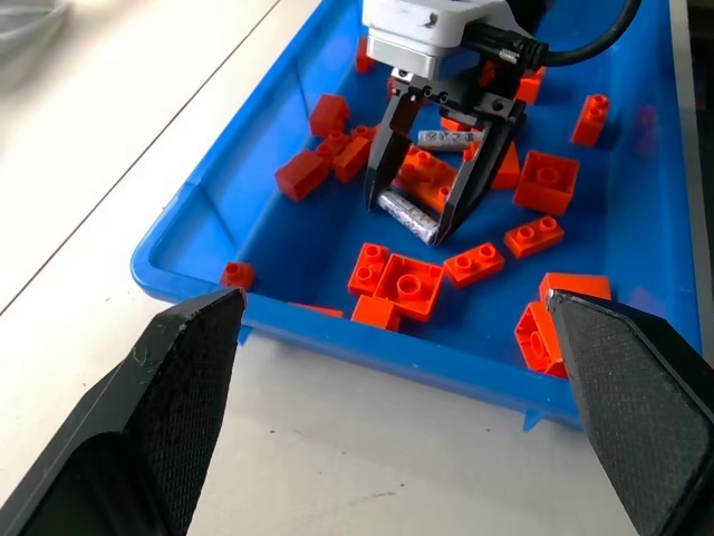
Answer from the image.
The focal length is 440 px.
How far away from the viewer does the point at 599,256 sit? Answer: It's roughly 23 cm from the lens.
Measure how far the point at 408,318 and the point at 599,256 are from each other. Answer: Best guess: 11 cm.
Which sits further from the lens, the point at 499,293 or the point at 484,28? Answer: The point at 499,293 is the more distant one.
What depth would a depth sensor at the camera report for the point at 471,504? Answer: Estimated at 18 cm.
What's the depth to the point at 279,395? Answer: I'd say 21 cm.
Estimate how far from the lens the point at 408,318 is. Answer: Close to 22 cm.
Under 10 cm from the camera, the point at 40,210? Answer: nope
